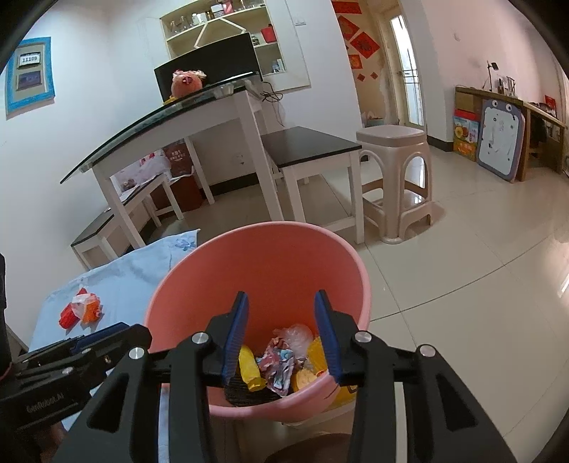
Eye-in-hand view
(1) Give the 3D distance separating the pink bucket seen at (200, 280) and the crumpled printed wrapper seen at (279, 367).
(1) 6.4 inches
(2) 33.6 inches
(3) 11.1 inches
(4) 19.3 inches
Solution: 1
(2) Give the 3D distance separating the yellow packet seen at (249, 367) and pixel (351, 287).
(1) 9.4 inches
(2) 4.8 inches
(3) 2.5 inches
Solution: 2
(3) Give the 3D distance separating pixel (211, 170) and pixel (372, 179).
(1) 96.3 inches
(2) 15.2 inches
(3) 28.1 inches
(4) 52.0 inches
Solution: 4
(4) Give the 3D distance separating pixel (233, 110) and pixel (301, 303).
(1) 13.0 inches
(2) 7.9 inches
(3) 35.3 inches
(4) 21.4 inches
Solution: 4
